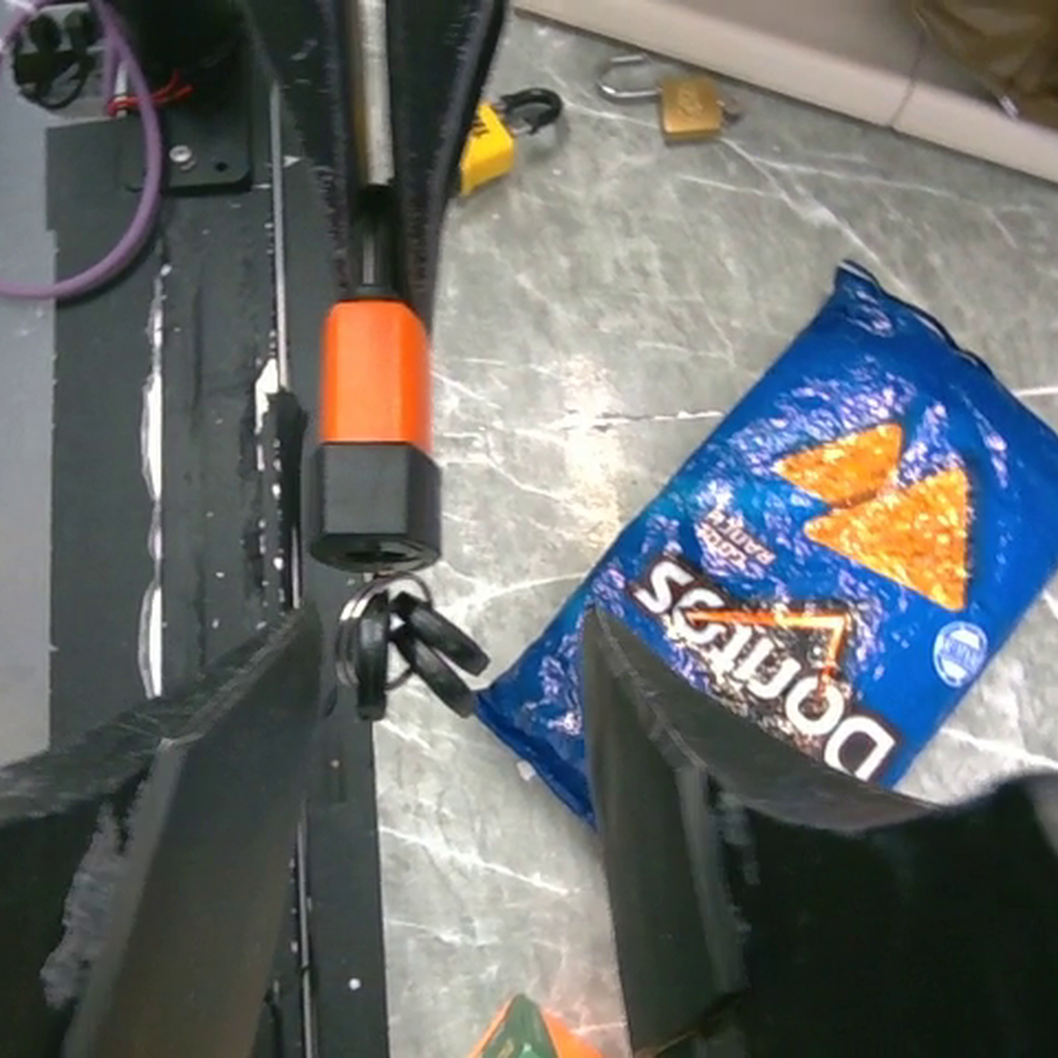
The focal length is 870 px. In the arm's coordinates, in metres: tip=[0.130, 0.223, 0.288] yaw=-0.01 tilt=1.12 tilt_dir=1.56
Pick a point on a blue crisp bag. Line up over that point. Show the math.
Blue crisp bag: pixel (854, 541)
Going straight down, the gripper lands at: (446, 634)
Error right in the image ≈ 0.179 m
Error up in the image ≈ 0.073 m
Image right, in the arm's axes = (cos(yaw), sin(yaw)) = (cos(-0.01), sin(-0.01)) = (1.000, -0.010)
Image up, in the arm's axes = (-sin(yaw), cos(yaw)) = (0.010, 1.000)
Move = error right × image right + error up × image up = 0.179 × (1.000, -0.010) + 0.073 × (0.010, 1.000) = (0.180, 0.071) m
New position = tip + move = (0.130, 0.223) + (0.180, 0.071) = (0.310, 0.294) m
Length of the move = √(0.180² + 0.071²) = 0.193 m
Lined up to begin with (within 0.02 m)? 0.193 ≥ 0.02, so no
